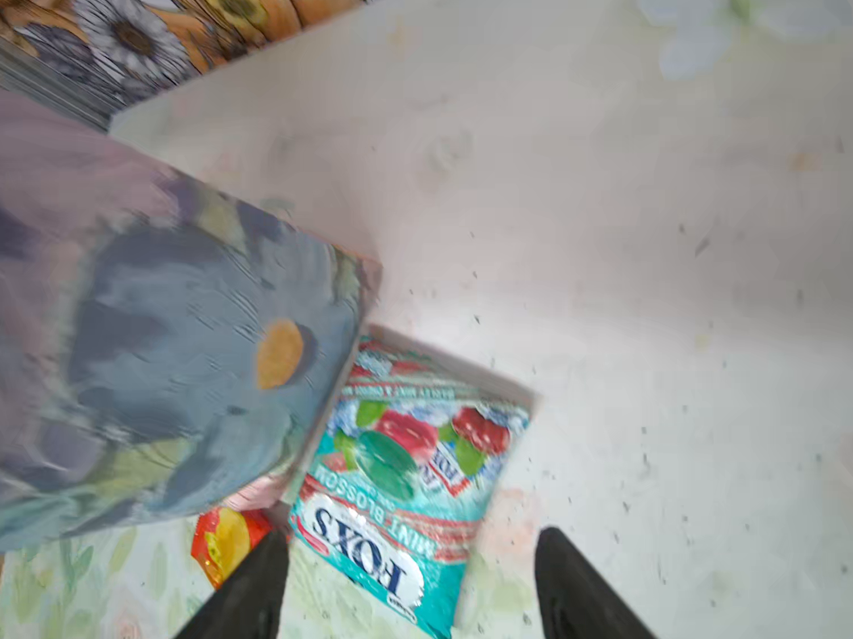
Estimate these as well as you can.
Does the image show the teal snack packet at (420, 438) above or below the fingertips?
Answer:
The teal snack packet at (420, 438) appears above the fingertips in the image.
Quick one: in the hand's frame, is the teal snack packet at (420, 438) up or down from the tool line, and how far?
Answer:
For the arm to point straight at the teal snack packet at (420, 438), its up/down shift in the gripper's own frame is 8 cm down.
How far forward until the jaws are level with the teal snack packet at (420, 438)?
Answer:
Ignoring sideways offset, the teal snack packet at (420, 438) is ahead of the fingertips along the approach axis by 12 cm.
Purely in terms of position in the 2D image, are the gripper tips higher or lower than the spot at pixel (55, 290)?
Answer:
The gripper tips are lower in the 2D image.
